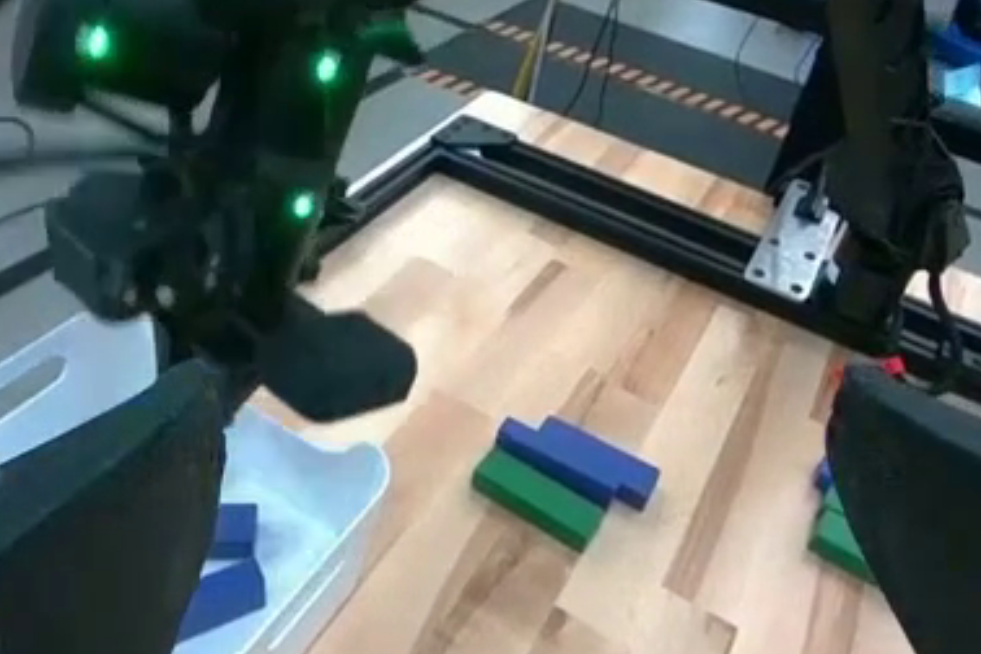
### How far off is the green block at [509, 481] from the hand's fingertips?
The green block at [509, 481] is 38 centimeters away.

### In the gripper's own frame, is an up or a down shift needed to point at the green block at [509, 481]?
Move the gripper down.

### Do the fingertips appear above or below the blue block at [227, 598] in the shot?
In the shot, the fingertips are above the blue block at [227, 598].

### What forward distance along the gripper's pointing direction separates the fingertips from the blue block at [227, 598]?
Close to 22 centimeters.

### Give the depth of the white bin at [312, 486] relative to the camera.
It's roughly 44 centimeters from the lens.

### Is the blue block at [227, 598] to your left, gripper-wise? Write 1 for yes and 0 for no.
1

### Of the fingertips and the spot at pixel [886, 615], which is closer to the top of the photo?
The fingertips are closer to the top edge than the spot at pixel [886, 615].

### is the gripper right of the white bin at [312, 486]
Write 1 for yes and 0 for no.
1

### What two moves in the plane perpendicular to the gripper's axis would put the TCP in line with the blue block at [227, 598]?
Shift 12 centimeters to the left and 23 centimeters down.

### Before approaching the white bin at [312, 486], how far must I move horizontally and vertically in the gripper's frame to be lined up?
In the gripper's own frame, pointing the fingers straight at the white bin at [312, 486] calls for a shift of 9 centimeters to the left and 21 centimeters down.

